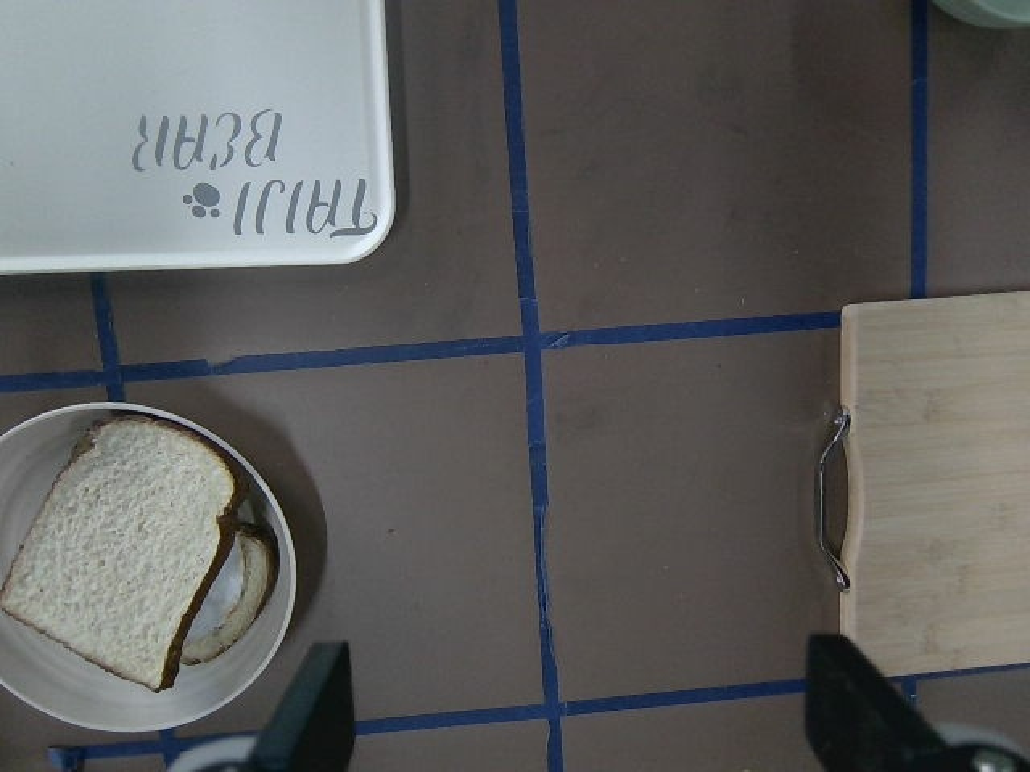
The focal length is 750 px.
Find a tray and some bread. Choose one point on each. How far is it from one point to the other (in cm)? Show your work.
Tray: at (181, 135), depth ≈ 41.5 cm
Bread: at (126, 546), depth ≈ 41.1 cm
Offset across the image ≈ 22.9 cm
Depth offset = 41.5 − 41.1 = 0.4 cm
Distance = √(offset across the image² + depth offset²) = √(22.9² + 0.4²) = 22.9 cm
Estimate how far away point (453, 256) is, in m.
0.434
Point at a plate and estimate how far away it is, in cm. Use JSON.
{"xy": [61, 684], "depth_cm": 44.7}
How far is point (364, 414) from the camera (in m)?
0.445
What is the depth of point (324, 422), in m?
0.444
